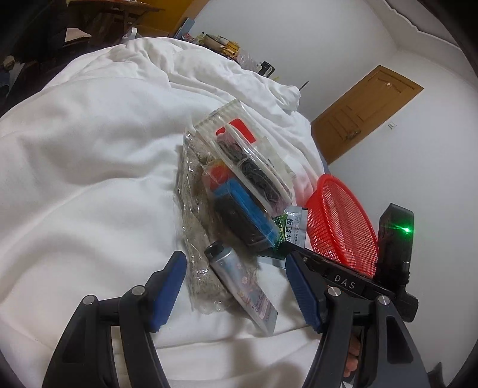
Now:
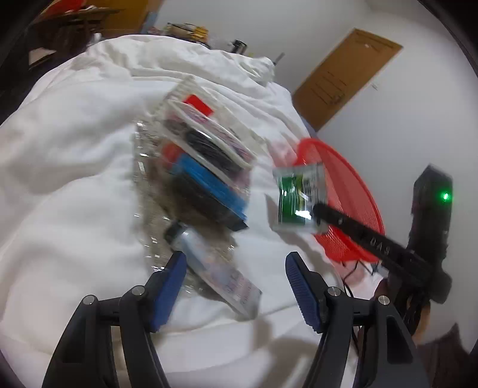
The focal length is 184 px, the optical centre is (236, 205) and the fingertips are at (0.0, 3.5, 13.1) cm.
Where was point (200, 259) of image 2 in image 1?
[236, 279]
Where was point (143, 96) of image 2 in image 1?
[191, 109]
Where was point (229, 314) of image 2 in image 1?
[250, 330]
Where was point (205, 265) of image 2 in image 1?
[240, 285]
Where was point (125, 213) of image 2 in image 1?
[167, 224]
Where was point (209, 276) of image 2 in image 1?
[242, 295]
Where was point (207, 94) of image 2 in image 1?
[252, 122]
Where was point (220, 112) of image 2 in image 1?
[261, 141]
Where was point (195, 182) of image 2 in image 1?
[239, 206]
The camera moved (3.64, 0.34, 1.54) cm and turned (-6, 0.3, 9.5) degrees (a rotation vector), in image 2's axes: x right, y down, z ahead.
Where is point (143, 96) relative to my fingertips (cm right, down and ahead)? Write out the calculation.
Match in image 1: (191, 109)
Lens distortion: too large to triangulate
Depth by eye ≈ 18.4 cm
Right of the camera ≈ -11.9 cm
Down from the camera ≈ -14.1 cm
Offset = (right, down, depth) − fingertips = (-11.9, -14.1, 18.4) − (0.0, 3.5, 13.1) = (-11.9, -17.6, 5.3) cm
Would closing now pinch that exact spot? no
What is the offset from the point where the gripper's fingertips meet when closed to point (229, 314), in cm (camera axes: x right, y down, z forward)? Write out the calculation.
Match in image 1: (250, 330)
Lens distortion: too large to triangulate
Depth by eye ≈ 13.3 cm
Right of the camera ≈ -0.5 cm
Down from the camera ≈ 9.0 cm
Offset = (right, down, depth) − fingertips = (-0.5, 9.0, 13.3) − (0.0, 3.5, 13.1) = (-0.5, 5.5, 0.2) cm
Would closing now pinch that exact spot? no
